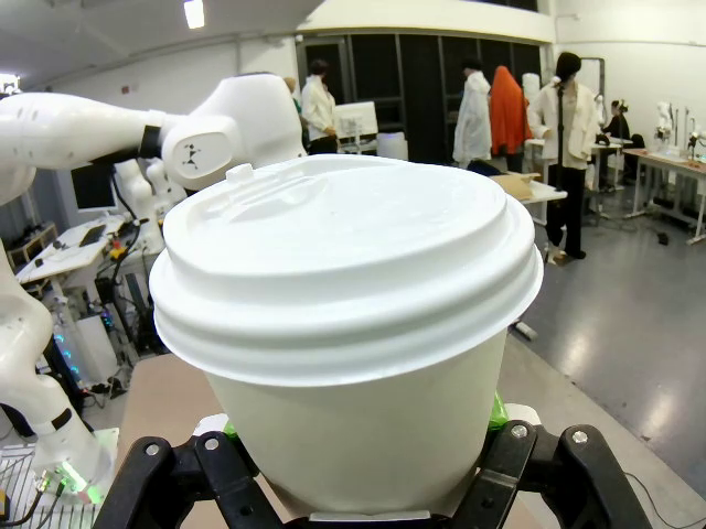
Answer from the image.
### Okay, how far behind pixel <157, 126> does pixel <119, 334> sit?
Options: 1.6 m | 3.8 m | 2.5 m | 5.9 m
1.6 m

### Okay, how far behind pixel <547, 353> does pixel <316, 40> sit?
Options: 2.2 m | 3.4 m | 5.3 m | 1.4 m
3.4 m

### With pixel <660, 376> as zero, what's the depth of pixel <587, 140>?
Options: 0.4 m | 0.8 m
0.8 m

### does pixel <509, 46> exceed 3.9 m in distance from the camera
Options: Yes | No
Yes

